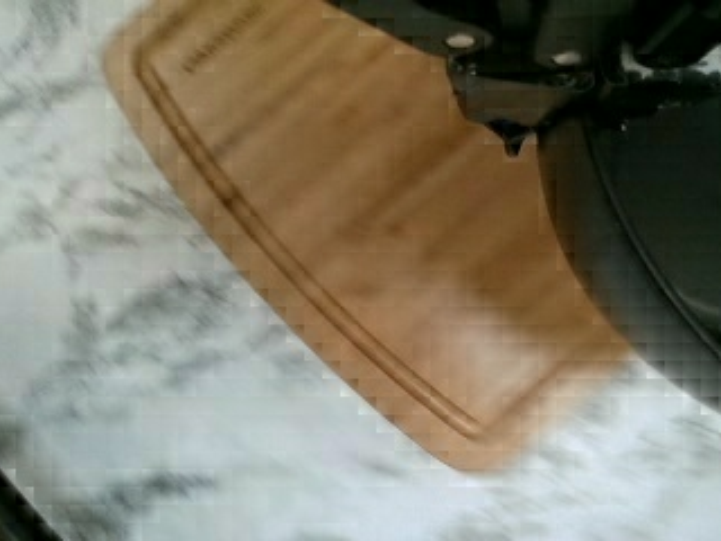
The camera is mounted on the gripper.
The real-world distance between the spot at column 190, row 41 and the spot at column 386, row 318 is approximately 167 millimeters.
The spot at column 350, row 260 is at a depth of 338 millimeters.
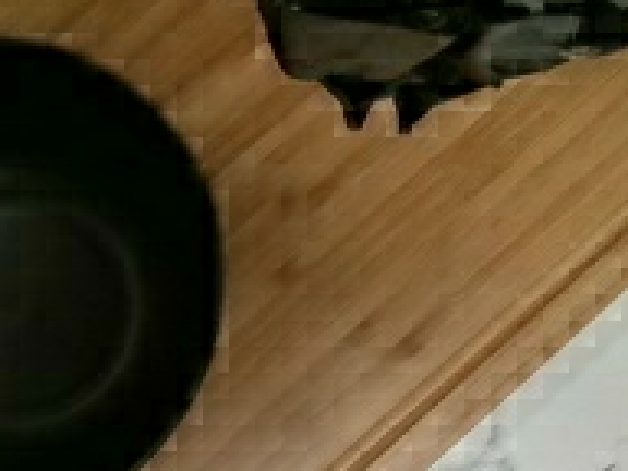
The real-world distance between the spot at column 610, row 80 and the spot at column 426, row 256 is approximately 100 millimeters.
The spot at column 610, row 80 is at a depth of 410 millimeters.
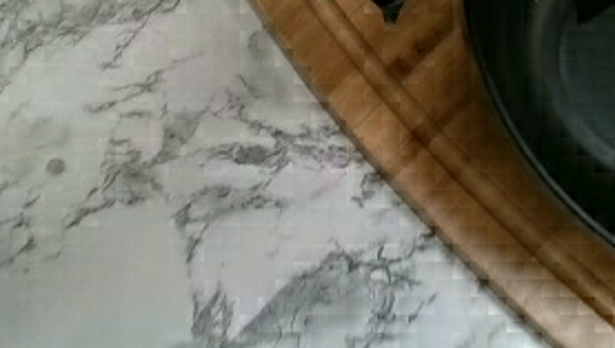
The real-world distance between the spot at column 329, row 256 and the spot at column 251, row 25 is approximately 93 millimeters.
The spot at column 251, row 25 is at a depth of 263 millimeters.
